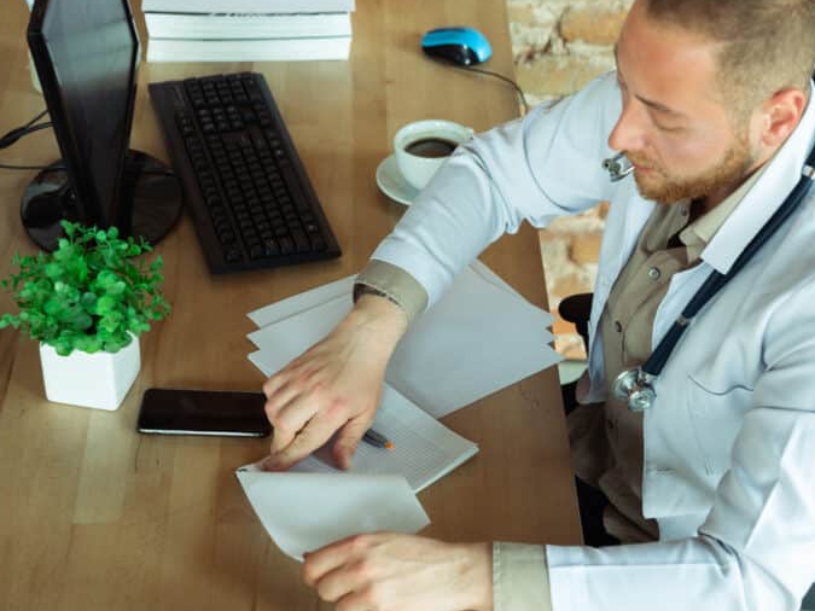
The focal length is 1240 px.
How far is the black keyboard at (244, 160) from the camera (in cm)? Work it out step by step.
Edges: (205, 75), (277, 268)
Actual span across the line of sight ≈ 27.7 cm
Span in the image = √((277 − 205)² + (268 − 75)²) = 206 px
Distance = focal length × actual span ÷ span in the image = 1240 × 27.7 ÷ 206 = 166.7 cm
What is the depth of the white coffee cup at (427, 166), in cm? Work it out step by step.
Edges: (467, 127), (411, 187)
Actual span across the line of sight ≈ 11.4 cm
Span in the image = √((467 − 411)² + (187 − 127)²) = 82 px
Distance = focal length × actual span ÷ span in the image = 1240 × 11.4 ÷ 82 = 172.4 cm
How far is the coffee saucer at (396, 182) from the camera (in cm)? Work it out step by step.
Edges: (379, 162), (408, 206)
Actual span across the line of sight ≈ 7.1 cm
Span in the image = √((408 − 379)² + (206 − 162)²) = 53 px
Distance = focal length × actual span ÷ span in the image = 1240 × 7.1 ÷ 53 = 166.1 cm
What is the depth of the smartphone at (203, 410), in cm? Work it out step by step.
Edges: (137, 416), (269, 420)
Actual span across the line of sight ≈ 14.1 cm
Span in the image = √((269 − 137)² + (420 − 416)²) = 132 px
Distance = focal length × actual span ÷ span in the image = 1240 × 14.1 ÷ 132 = 132.5 cm
